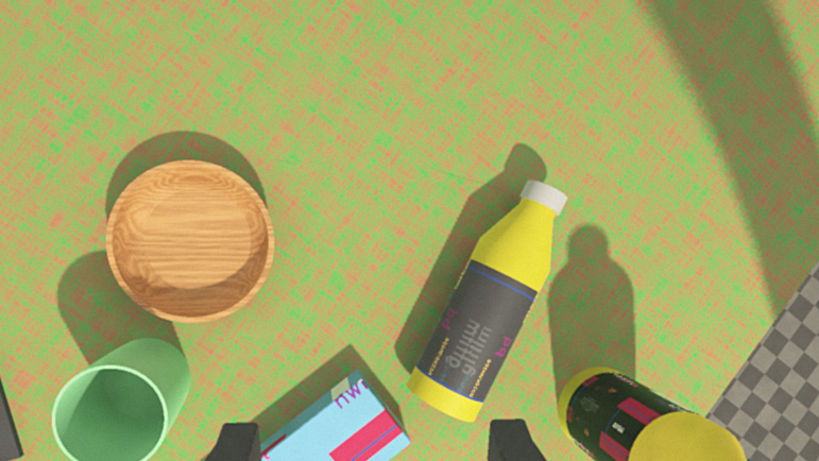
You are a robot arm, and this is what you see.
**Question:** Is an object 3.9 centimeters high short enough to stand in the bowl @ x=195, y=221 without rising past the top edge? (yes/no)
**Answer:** no

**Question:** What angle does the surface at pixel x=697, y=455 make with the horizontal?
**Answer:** 60°

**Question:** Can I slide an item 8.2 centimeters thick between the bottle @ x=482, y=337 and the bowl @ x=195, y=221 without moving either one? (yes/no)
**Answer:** yes

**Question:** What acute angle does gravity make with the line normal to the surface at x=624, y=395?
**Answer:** 90°

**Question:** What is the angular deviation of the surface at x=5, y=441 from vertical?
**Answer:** 90°

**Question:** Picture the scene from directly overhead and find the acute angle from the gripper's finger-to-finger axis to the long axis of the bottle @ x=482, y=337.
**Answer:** 63°

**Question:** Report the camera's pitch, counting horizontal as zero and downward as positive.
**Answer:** 80°

